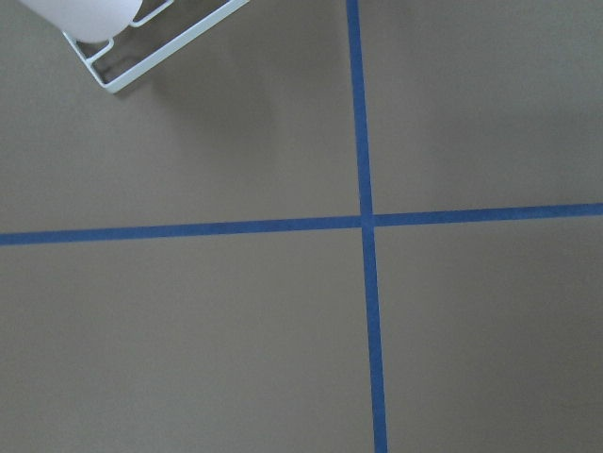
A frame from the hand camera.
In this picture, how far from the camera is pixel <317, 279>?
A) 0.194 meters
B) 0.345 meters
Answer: B) 0.345 meters
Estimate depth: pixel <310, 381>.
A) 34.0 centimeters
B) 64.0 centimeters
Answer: A) 34.0 centimeters
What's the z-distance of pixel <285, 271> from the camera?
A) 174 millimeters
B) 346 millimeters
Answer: B) 346 millimeters
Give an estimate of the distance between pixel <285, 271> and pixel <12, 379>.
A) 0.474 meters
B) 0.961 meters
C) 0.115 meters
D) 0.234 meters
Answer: D) 0.234 meters
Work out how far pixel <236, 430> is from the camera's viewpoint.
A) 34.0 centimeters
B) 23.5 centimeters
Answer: A) 34.0 centimeters
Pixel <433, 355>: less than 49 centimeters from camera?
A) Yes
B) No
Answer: A) Yes
